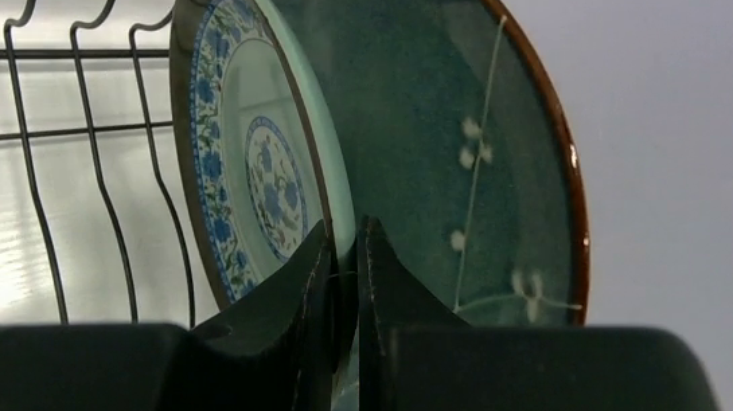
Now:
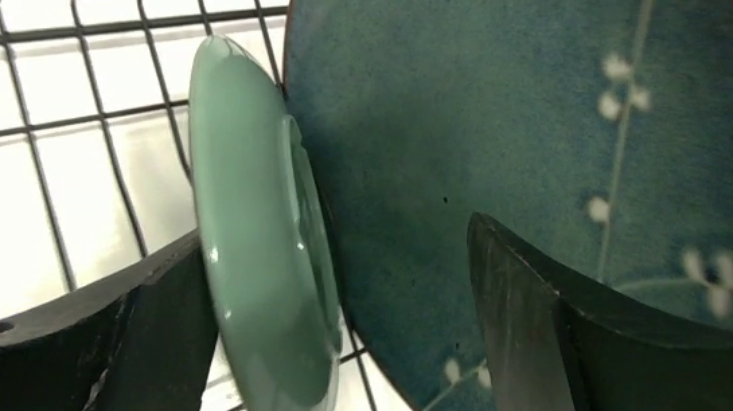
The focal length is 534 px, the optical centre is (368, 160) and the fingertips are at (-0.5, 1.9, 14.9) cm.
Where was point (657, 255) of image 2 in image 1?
[496, 277]
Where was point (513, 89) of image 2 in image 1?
[398, 139]
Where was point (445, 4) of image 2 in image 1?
[349, 65]
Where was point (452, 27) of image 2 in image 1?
[353, 84]
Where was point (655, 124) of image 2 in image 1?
[495, 173]
